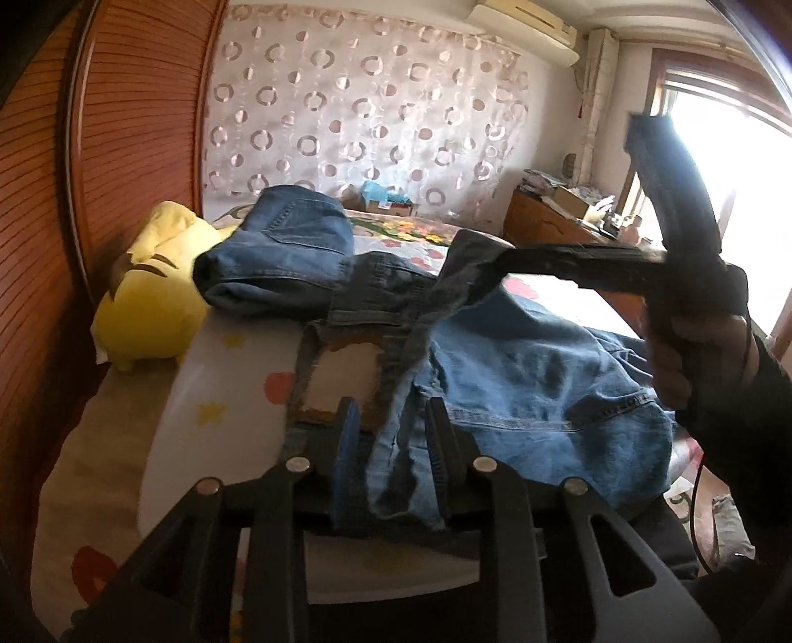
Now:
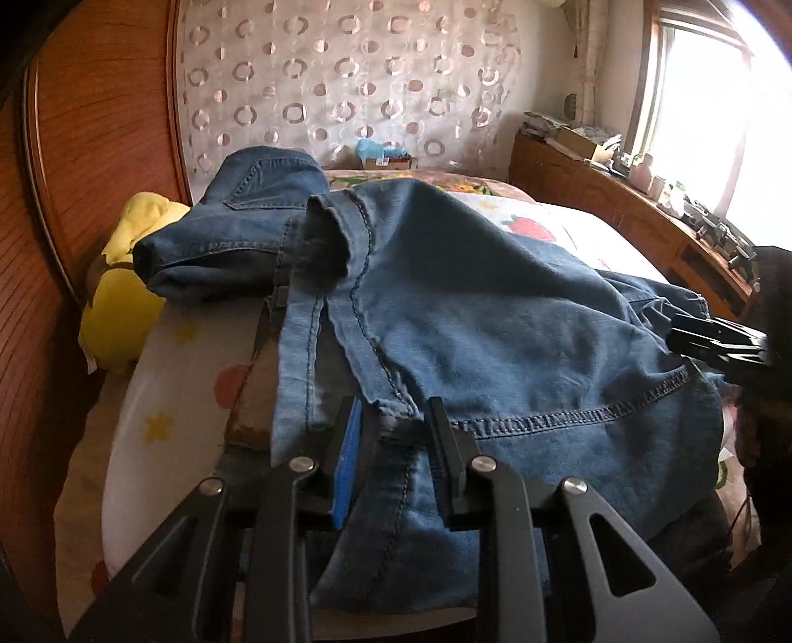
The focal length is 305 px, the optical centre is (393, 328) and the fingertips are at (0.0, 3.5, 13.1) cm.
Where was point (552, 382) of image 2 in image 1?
[528, 400]
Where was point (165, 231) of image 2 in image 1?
[226, 249]
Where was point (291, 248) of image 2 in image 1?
[347, 282]
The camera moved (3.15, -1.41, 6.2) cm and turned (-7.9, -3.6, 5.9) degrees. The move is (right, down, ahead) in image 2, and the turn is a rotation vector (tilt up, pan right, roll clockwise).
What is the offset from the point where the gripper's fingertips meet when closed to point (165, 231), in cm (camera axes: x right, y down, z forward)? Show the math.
Same point in image 1: (226, 249)
Lens distortion: too large to triangulate
Depth ~ 18.1 cm
Right of the camera ~ -18.0 cm
Down from the camera ~ -7.7 cm
From the fingertips = (right, down, depth) - fingertips = (-18.0, -7.7, 18.1) - (0.0, 3.5, 13.1) = (-18.0, -11.2, 5.0) cm
If I closed now, would that point be between the fingertips? no
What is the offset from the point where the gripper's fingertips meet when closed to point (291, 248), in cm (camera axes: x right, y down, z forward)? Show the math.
Same point in image 1: (347, 282)
Lens distortion: too large to triangulate
Depth ~ 17.8 cm
Right of the camera ~ -6.3 cm
Down from the camera ~ -5.0 cm
From the fingertips = (right, down, depth) - fingertips = (-6.3, -5.0, 17.8) - (0.0, 3.5, 13.1) = (-6.3, -8.5, 4.7) cm
If I closed now, would that point be between the fingertips? no
